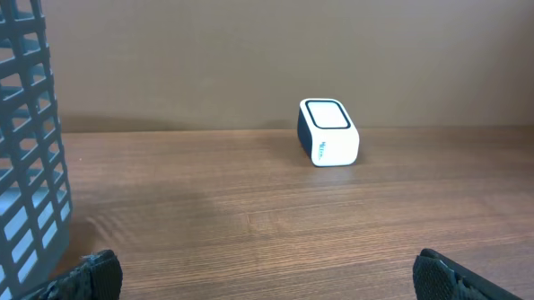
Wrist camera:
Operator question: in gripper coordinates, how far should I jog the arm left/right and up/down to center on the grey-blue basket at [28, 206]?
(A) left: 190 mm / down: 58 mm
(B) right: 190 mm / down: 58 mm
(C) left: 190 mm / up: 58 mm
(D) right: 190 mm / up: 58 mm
(A) left: 190 mm / down: 58 mm
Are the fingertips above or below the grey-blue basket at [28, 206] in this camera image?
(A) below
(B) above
(A) below
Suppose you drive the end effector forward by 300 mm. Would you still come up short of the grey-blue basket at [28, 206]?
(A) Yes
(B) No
(B) No
